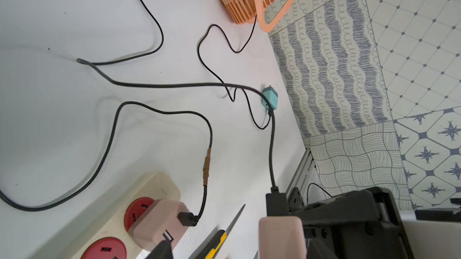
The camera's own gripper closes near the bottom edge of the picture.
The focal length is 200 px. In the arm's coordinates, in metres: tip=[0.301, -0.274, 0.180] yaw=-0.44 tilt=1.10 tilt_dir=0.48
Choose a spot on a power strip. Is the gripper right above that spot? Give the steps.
Power strip: at (105, 235)
Where the gripper would land: (127, 231)
Gap right in the picture ≈ -0.014 m
Gap up in the picture ≈ -0.002 m
Picture right, in the arm's axes = (cos(yaw), sin(yaw)) = (cos(-0.44), sin(-0.44)) = (0.905, -0.426)
Picture up, in the arm's axes = (-sin(yaw), cos(yaw)) = (0.426, 0.905)
Move = gap right * picture right + gap up * picture up = -0.014 * (0.905, -0.426) + (-0.002) * (0.426, 0.905) = (-0.014, 0.004) m
Target = tip + move = (0.301, -0.274) + (-0.014, 0.004) = (0.287, -0.270) m
Length of the move = sqrt((-0.014)^2 + 0.004^2) = 0.015 m
Lined up (within 0.02 m)? 0.015 < 0.02, so yes
